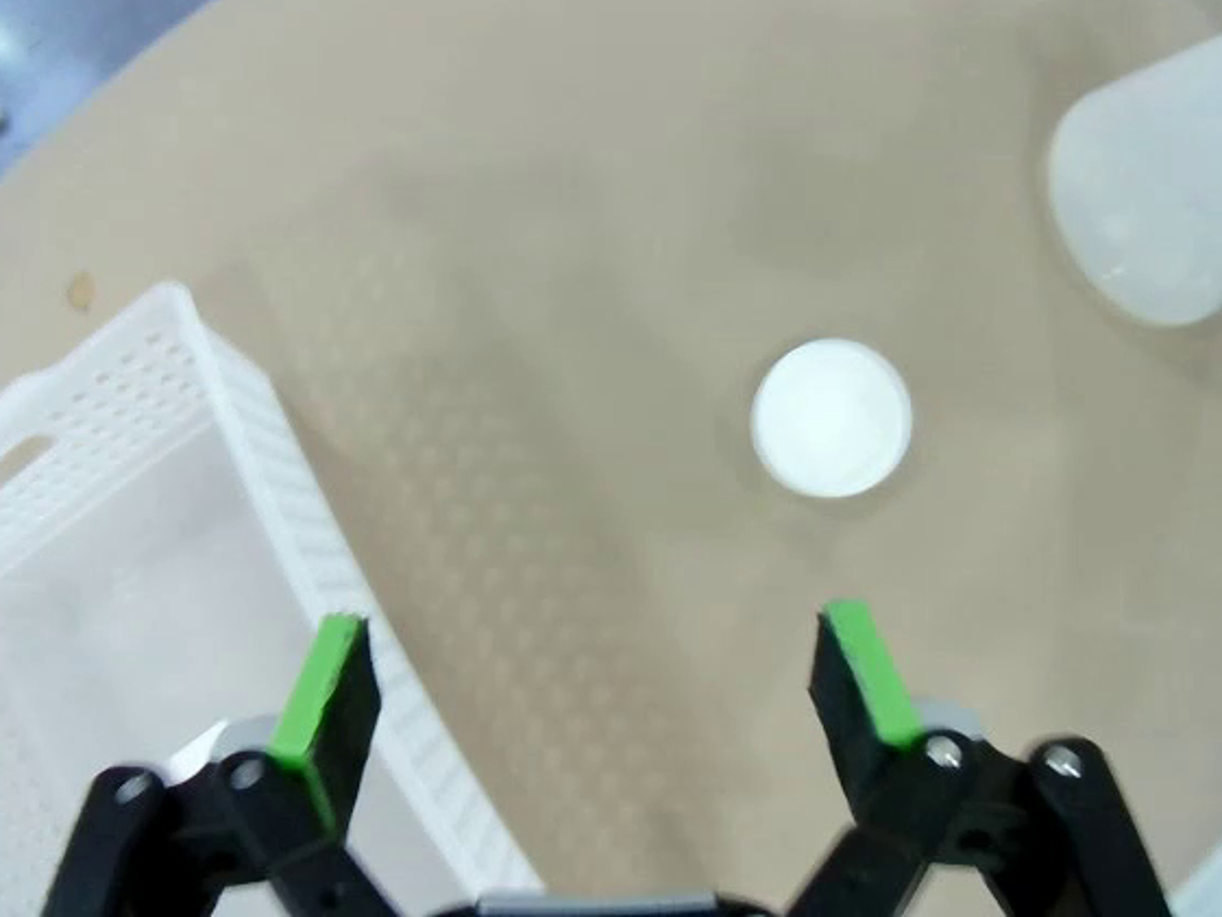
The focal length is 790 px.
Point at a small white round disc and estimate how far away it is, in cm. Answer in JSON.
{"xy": [831, 406], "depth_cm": 26.4}
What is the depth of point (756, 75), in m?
0.291
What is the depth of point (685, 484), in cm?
27.0
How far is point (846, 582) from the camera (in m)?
0.262
